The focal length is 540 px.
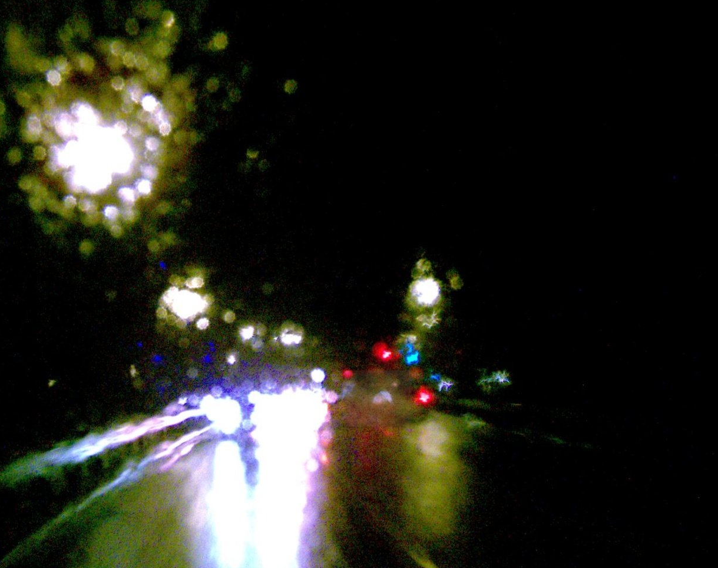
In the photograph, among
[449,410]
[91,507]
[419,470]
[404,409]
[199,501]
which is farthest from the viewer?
[449,410]

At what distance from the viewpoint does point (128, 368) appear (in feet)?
88.6

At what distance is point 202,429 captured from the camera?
1906 centimetres

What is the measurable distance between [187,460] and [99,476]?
3003mm

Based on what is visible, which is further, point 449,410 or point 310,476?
point 449,410

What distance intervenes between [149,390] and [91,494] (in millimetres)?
19948

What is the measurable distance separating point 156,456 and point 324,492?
18.2ft

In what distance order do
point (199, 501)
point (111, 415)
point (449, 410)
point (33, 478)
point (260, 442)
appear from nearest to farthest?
point (33, 478), point (199, 501), point (260, 442), point (111, 415), point (449, 410)

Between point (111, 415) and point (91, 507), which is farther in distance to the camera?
point (111, 415)

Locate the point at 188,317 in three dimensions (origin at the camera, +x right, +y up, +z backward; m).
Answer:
(-12.73, -2.22, -39.88)

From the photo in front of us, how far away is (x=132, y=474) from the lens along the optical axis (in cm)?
921

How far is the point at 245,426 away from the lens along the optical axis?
53.6ft

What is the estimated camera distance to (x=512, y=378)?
1800 inches

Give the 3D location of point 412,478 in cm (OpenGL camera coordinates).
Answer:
(98, -330, -929)

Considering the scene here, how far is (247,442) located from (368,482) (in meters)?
8.02

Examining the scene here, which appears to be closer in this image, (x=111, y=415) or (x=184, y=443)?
(x=184, y=443)

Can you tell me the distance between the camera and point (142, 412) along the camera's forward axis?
22233 millimetres

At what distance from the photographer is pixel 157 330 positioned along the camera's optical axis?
6746 centimetres

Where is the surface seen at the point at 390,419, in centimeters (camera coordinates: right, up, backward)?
(146, -572, -2342)

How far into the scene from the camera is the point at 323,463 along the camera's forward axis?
1086 centimetres

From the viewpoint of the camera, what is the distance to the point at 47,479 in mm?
6240

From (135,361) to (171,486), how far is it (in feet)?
67.0

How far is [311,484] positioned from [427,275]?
52.7 m
